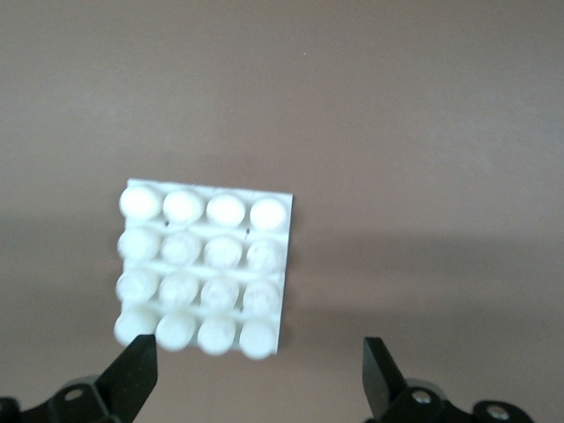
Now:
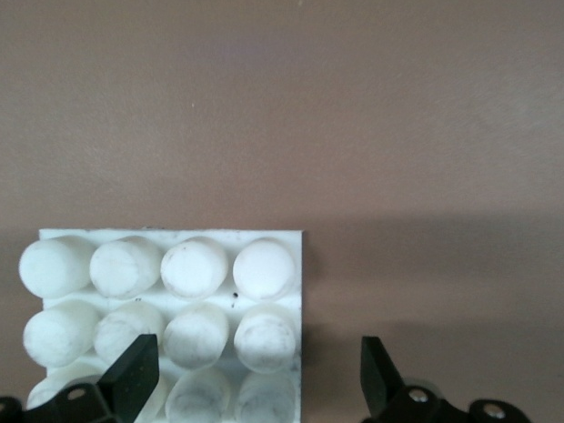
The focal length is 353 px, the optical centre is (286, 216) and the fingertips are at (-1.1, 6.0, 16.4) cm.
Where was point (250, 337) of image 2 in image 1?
[256, 253]
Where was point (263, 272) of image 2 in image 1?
[267, 214]
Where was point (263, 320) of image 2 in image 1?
[265, 244]
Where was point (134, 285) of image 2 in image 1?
[190, 216]
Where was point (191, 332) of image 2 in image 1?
[221, 248]
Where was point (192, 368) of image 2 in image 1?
[219, 271]
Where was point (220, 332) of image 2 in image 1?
[238, 250]
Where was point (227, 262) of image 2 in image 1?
[245, 209]
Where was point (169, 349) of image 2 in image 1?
[207, 258]
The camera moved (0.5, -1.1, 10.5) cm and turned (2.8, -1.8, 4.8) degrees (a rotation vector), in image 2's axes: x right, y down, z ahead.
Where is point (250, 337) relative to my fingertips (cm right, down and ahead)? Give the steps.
Same point in image 1: (256, 253)
Lens distortion: small
With the camera's turn undone = (256, 253) rotated by (-2.8, 1.8, -4.8) degrees = (271, 272)
Disparity in y = 272 − 337 = -65 px
Pixels from centre = 272 − 216 = 56 px
Depth = (focal length × move down − pixels from centre × move ahead) / disparity = (353 × (-1.1) − 56 × 10.5) / (-65) = (-388.3 − 588) / (-65) = -976.3 / (-65) = 15.0 cm
Right of the camera = (x − centre x) × depth / focal length = (250 − 286) × 15.0 / 353 = -1.5 cm
Down from the camera = (y − centre y) × depth / focal length = (337 − 216) × 15.0 / 353 = 5.1 cm
Offset = (right, down, depth) − fingertips = (-1.5, 5.1, 15.0) − (-1.1, 6.0, 16.4) = (-0.4, -0.9, -1.4) cm
Would the fingertips close on that exact spot? yes
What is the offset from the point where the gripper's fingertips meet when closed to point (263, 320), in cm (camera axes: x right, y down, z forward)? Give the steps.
Same point in image 1: (265, 244)
Lens distortion: small
With the camera's turn undone = (265, 244) rotated by (-2.8, 1.8, -4.8) degrees = (279, 263)
Disparity in y = 263 − 320 = -57 px
Pixels from centre = 263 − 216 = 47 px
Depth = (focal length × move down − pixels from centre × move ahead) / disparity = (353 × (-1.1) − 47 × 10.5) / (-57) = (-388.3 − 493.5) / (-57) = -881.8 / (-57) = 15.5 cm
Right of the camera = (x − centre x) × depth / focal length = (263 − 286) × 15.5 / 353 = -1.0 cm
Down from the camera = (y − centre y) × depth / focal length = (320 − 216) × 15.5 / 353 = 4.6 cm
Offset = (right, down, depth) − fingertips = (-1.0, 4.6, 15.5) − (-1.1, 6.0, 16.4) = (0.1, -1.4, -0.9) cm
Would the fingertips close on that exact spot? maybe
